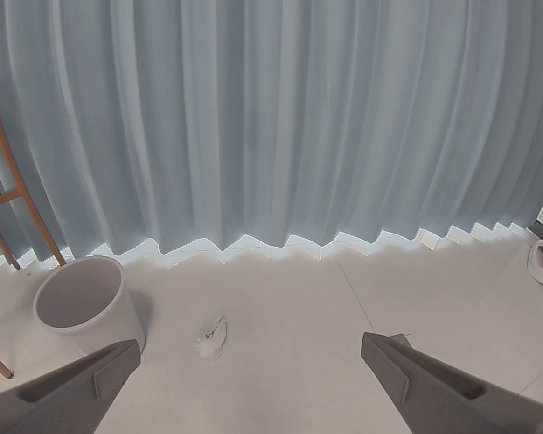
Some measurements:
1. which is nearer, the spot at pixel <243, 318> or the spot at pixel <244, 184>
A: the spot at pixel <243, 318> B: the spot at pixel <244, 184>
A
2. What's the range from the camera to the spot at pixel <159, 389>?
A: 0.244 m B: 0.451 m
B
3. Guess how far the spot at pixel <156, 303> is from the lens.
A: 1.328 m B: 0.669 m
B
4. For my depth test, please say which of the spot at pixel <459, 247> and the spot at pixel <243, 350> is the farther object.
A: the spot at pixel <459, 247> B: the spot at pixel <243, 350>
A
